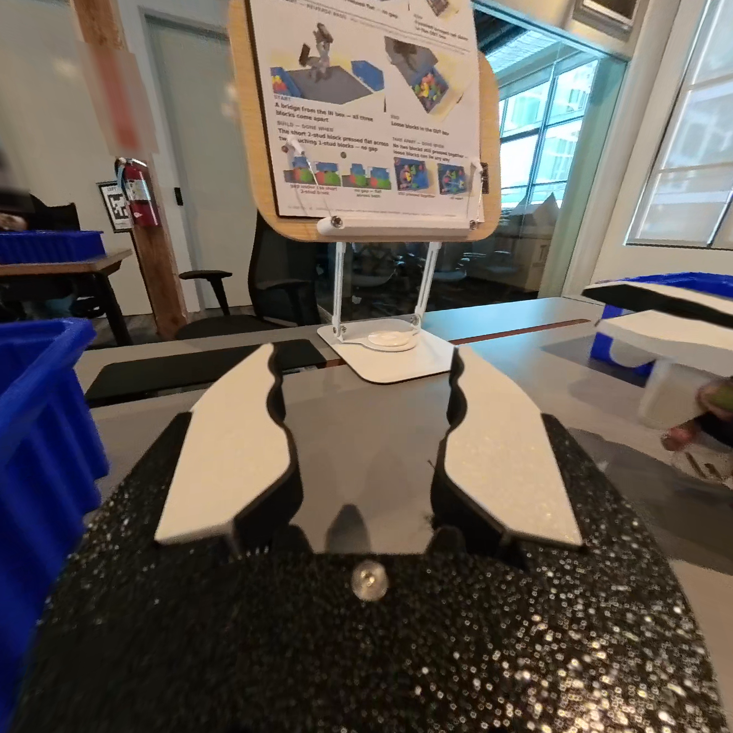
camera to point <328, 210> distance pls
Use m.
0.34 m, roughly.

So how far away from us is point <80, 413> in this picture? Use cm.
About 20 cm from the camera.

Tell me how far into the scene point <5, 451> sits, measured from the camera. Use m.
Estimated at 0.11 m.

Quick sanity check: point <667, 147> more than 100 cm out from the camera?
yes

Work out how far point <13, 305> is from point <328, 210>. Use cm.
They're about 156 cm apart.

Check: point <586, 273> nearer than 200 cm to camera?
no

